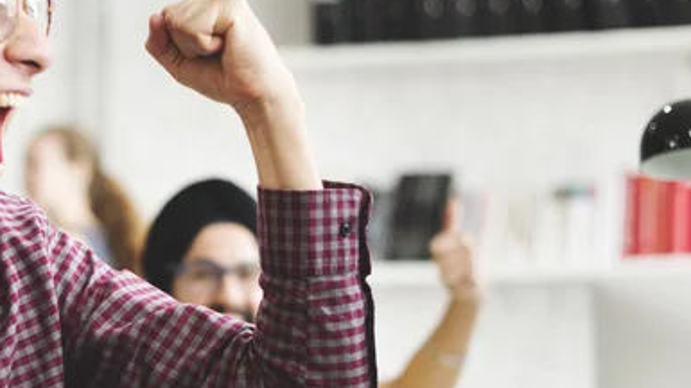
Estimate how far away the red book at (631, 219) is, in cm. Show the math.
Edges: (633, 174), (630, 256)
True span ≈ 22.5 cm
Span in the image = √((633 - 630)² + (256 - 174)²) = 82 px
Focal length ≈ 1370 px
Depth = focal length × true span / span in the image = 1370 × 22.5 / 82 = 375.9 cm
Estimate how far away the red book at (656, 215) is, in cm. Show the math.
Edges: (657, 180), (655, 254)
True span ≈ 20.3 cm
Span in the image = √((657 - 655)² + (254 - 180)²) = 74 px
Depth = focal length × true span / span in the image = 1370 × 20.3 / 74 = 375.8 cm
